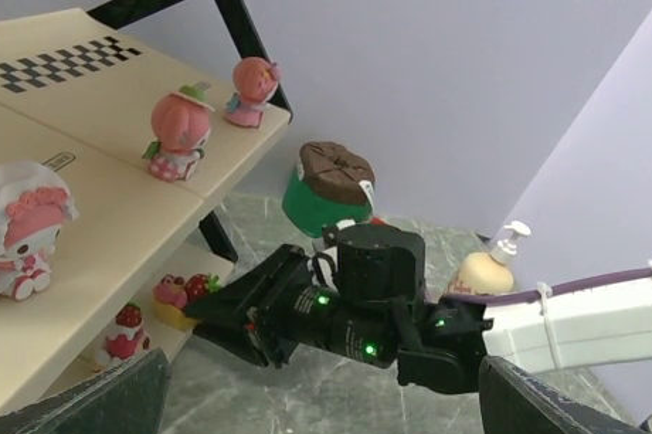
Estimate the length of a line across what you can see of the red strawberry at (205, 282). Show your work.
True size ≈ 3.5 cm
Edges: (185, 292), (217, 277)
Apparent size = √((217 - 185)² + (292 - 277)²) = 35 px
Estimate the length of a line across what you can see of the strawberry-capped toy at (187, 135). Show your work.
True size ≈ 3.5 cm
Edges: (153, 129), (207, 139)
Apparent size = √((207 - 153)² + (139 - 129)²) = 55 px
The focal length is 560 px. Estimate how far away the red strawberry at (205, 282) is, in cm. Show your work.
Distance = focal length × true size / apparent size = 560 × 3.5 / 35 = 56.0 cm
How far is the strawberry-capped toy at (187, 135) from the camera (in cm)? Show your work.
Distance = focal length × true size / apparent size = 560 × 3.5 / 55 = 35.6 cm
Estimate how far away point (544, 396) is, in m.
0.11
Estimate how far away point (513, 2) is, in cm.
83.2
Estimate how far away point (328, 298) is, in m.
0.50
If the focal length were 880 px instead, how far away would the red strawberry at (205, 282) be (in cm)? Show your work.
Distance = focal length × true size / apparent size = 880 × 3.5 / 35 = 88.0 cm
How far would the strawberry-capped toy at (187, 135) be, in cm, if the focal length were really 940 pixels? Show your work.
Distance = focal length × true size / apparent size = 940 × 3.5 / 55 = 59.8 cm
